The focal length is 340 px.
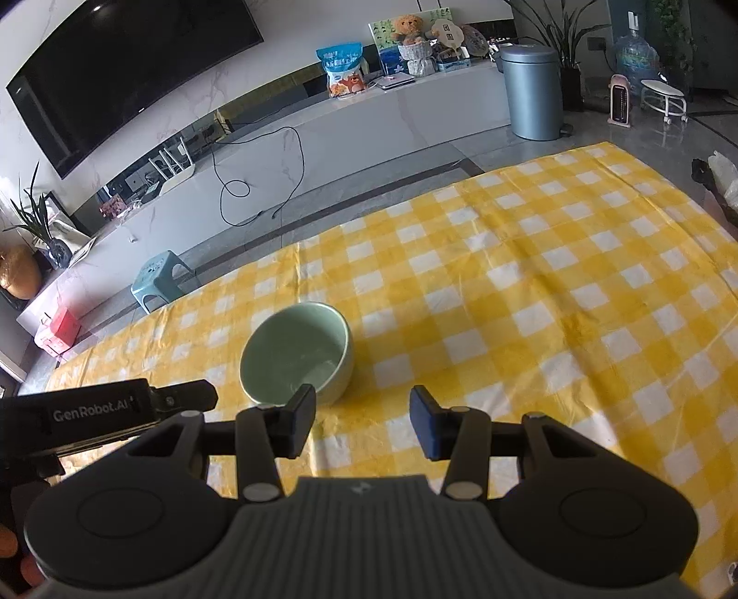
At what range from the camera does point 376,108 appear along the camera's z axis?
1179mm

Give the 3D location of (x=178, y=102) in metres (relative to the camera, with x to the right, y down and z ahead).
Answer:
(-0.820, -0.918, 1.161)

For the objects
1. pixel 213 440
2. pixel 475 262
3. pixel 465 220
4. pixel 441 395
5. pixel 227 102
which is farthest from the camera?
pixel 227 102

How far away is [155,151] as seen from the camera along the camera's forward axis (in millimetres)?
1281

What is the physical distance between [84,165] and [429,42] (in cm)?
171.5

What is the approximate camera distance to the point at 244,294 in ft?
1.35

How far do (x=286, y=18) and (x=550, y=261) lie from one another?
1.44m

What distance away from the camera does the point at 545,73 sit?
0.92 meters

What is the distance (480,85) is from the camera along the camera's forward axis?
1.15 meters

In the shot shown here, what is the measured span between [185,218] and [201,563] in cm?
154.7

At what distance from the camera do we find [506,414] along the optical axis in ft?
0.74

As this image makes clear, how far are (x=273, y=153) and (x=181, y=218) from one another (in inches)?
19.38

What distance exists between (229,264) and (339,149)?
2.042 feet

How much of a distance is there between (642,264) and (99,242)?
186.8 centimetres

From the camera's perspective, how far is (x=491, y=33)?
115.3 centimetres

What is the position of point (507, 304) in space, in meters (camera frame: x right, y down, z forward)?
(0.124, -0.005, 0.283)

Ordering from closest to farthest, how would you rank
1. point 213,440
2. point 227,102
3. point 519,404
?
point 213,440 → point 519,404 → point 227,102

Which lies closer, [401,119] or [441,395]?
[441,395]

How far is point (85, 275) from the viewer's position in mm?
1358

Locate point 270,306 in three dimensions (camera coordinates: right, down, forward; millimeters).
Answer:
(-104, -4, 375)

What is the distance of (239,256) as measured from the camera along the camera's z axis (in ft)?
4.10

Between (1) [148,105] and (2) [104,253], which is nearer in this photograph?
(1) [148,105]

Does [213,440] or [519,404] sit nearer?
[213,440]
